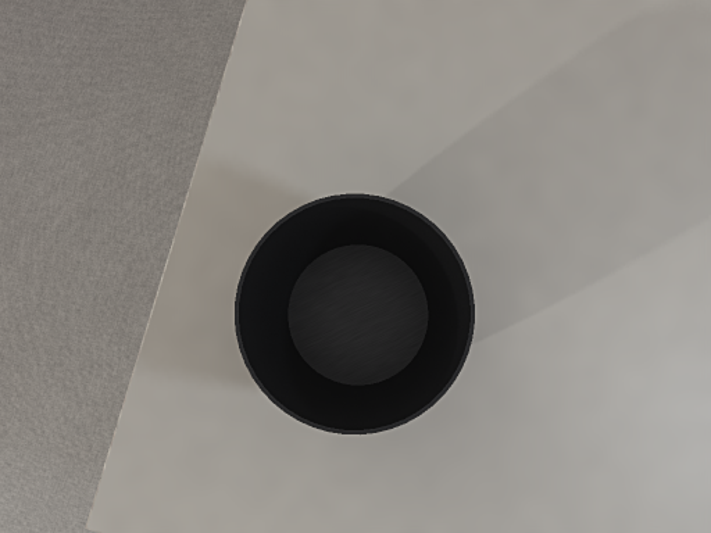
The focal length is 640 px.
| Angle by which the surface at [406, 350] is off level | 1° |
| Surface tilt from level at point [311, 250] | 74° |
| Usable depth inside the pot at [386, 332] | 4 inches |
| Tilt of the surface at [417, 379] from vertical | 11° |
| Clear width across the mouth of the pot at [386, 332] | 5 inches |
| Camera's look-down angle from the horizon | 85° |
